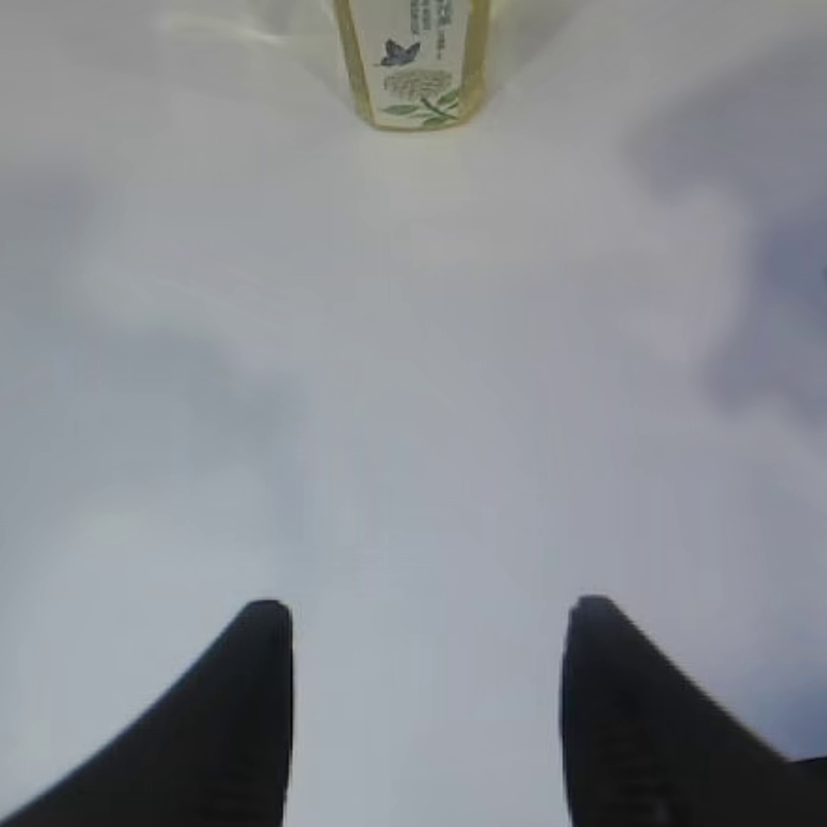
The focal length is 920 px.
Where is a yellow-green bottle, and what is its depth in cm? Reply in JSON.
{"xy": [413, 51], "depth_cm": 35.7}
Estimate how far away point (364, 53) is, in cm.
36.1
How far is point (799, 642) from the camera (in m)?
0.39
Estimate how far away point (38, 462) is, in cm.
41.2
